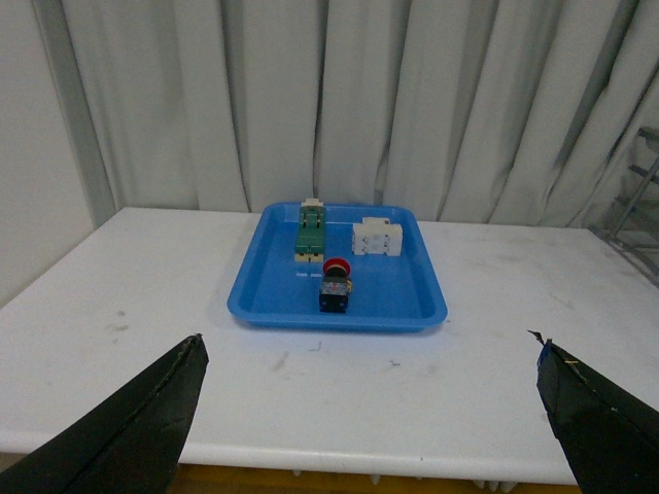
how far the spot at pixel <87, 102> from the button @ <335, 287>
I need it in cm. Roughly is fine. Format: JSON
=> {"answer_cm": 50}
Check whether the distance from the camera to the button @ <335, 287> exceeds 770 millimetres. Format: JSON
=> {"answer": false}
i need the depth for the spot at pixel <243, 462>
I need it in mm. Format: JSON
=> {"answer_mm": 351}
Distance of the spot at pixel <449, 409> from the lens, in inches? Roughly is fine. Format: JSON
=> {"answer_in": 16}
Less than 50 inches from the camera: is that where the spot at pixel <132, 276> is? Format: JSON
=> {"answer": true}
